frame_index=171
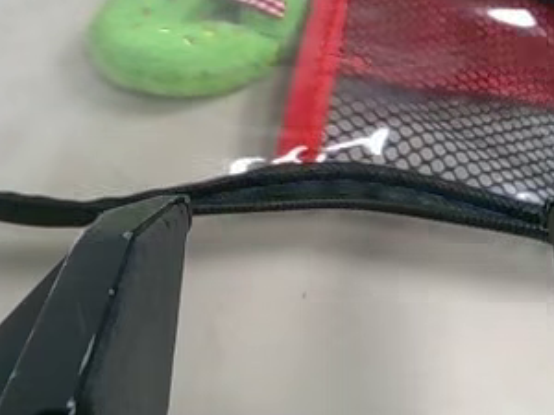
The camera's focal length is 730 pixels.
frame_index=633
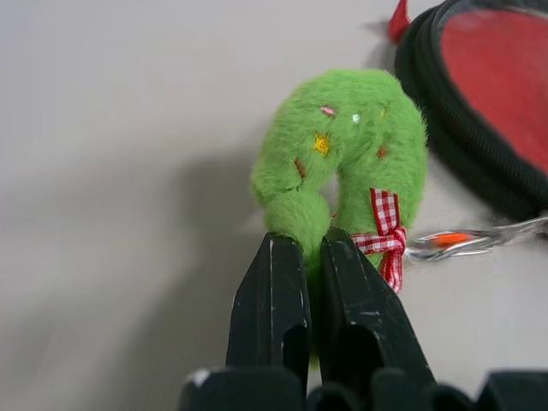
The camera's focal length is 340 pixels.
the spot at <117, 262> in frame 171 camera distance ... 7.6 centimeters
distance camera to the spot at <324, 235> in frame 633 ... 8.9 centimeters
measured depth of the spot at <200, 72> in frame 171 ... 20.4 centimeters
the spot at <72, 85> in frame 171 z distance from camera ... 21.7 centimeters
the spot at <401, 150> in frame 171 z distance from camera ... 19.0 centimeters
